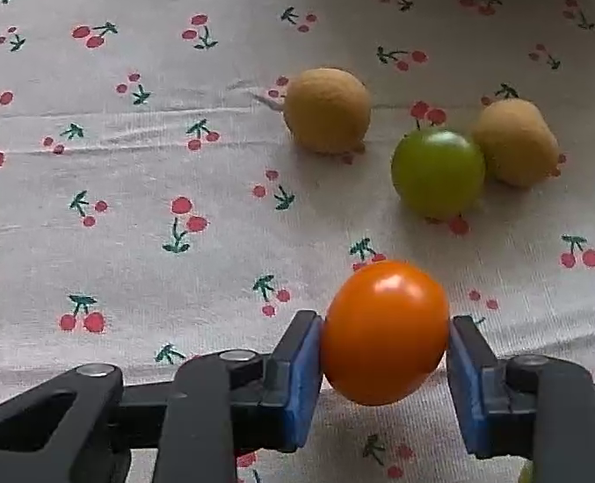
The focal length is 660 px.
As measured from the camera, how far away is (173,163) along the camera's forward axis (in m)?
0.206

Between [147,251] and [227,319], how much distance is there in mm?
32

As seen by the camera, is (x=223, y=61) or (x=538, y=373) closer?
(x=538, y=373)

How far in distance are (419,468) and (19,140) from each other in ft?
0.537

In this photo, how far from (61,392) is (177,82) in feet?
0.483

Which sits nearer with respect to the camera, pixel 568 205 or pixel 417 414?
pixel 417 414

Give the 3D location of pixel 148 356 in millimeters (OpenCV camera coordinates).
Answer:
(-42, 32, 178)

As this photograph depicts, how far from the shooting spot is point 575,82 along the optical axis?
0.733ft

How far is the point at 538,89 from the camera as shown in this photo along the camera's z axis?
0.221 meters

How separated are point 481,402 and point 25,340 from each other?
0.438 ft

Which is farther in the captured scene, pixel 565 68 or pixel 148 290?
pixel 565 68

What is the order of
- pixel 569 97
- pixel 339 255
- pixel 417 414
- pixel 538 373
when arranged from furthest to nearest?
pixel 569 97, pixel 339 255, pixel 417 414, pixel 538 373

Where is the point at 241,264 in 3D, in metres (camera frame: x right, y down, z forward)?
(-0.016, 0.007, 0.191)

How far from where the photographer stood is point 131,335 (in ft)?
0.593

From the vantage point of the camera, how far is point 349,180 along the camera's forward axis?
204 millimetres

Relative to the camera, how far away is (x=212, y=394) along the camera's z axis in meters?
0.097

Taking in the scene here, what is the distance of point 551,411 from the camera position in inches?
3.31

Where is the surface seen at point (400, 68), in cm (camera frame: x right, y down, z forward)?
(3.6, -6.1, 22.4)

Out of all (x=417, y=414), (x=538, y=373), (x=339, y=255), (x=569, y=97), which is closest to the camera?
(x=538, y=373)

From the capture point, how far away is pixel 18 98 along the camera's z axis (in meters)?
0.218

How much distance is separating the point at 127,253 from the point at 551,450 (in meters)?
0.145

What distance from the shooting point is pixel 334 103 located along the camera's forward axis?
19.4 cm

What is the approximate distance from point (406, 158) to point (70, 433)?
0.132 m
